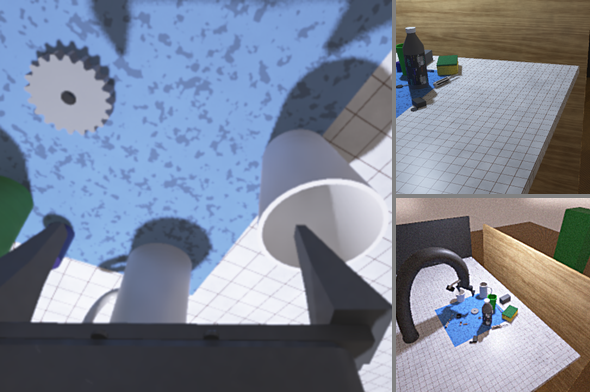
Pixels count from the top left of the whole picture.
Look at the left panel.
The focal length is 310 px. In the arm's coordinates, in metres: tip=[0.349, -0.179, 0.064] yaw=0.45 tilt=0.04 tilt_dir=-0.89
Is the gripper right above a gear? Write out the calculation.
Gear: pixel (76, 80)
Going straight down, the gripper lands at: (195, 127)
Offset right in the picture ~ -0.074 m
Offset up in the picture ~ 0.039 m
Picture right, in the arm's axes = (cos(yaw), sin(yaw)) = (cos(0.45), sin(0.45)) = (0.900, 0.435)
Picture up, in the arm's axes = (-sin(yaw), cos(yaw)) = (-0.435, 0.900)
Move = offset right * picture right + offset up * picture up = -0.074 * (0.900, 0.435) + 0.039 * (-0.435, 0.900) = (-0.084, 0.003) m
Target = tip + move = (0.349, -0.179) + (-0.084, 0.003) = (0.265, -0.176) m
Distance to move = sqrt((-0.084)**2 + 0.003**2) = 0.084 m
Lined up (within 0.02 m)? 0.084 >= 0.02, so no
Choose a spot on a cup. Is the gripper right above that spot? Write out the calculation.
Cup: pixel (315, 206)
Going straight down, the gripper lands at: (195, 127)
Offset right in the picture ~ 0.093 m
Offset up in the picture ~ -0.054 m
Picture right, in the arm's axes = (cos(yaw), sin(yaw)) = (cos(0.45), sin(0.45)) = (0.900, 0.435)
Picture up, in the arm's axes = (-sin(yaw), cos(yaw)) = (-0.435, 0.900)
Move = offset right * picture right + offset up * picture up = 0.093 * (0.900, 0.435) + (-0.054) * (-0.435, 0.900) = (0.107, -0.008) m
Target = tip + move = (0.349, -0.179) + (0.107, -0.008) = (0.456, -0.187) m
Distance to move = sqrt(0.107**2 + (-0.008)**2) = 0.107 m
Lined up (within 0.02 m)? 0.107 >= 0.02, so no
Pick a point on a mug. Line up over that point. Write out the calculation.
Mug: pixel (150, 287)
Going straight down, the gripper lands at: (195, 127)
Offset right in the picture ~ -0.040 m
Offset up in the picture ~ -0.127 m
Picture right, in the arm's axes = (cos(yaw), sin(yaw)) = (cos(0.45), sin(0.45)) = (0.900, 0.435)
Picture up, in the arm's axes = (-sin(yaw), cos(yaw)) = (-0.435, 0.900)
Move = offset right * picture right + offset up * picture up = -0.040 * (0.900, 0.435) + (-0.127) * (-0.435, 0.900) = (0.019, -0.132) m
Target = tip + move = (0.349, -0.179) + (0.019, -0.132) = (0.368, -0.311) m
Distance to move = sqrt(0.019**2 + (-0.132)**2) = 0.133 m
Already lined up (within 0.02 m)? 0.133 >= 0.02, so no
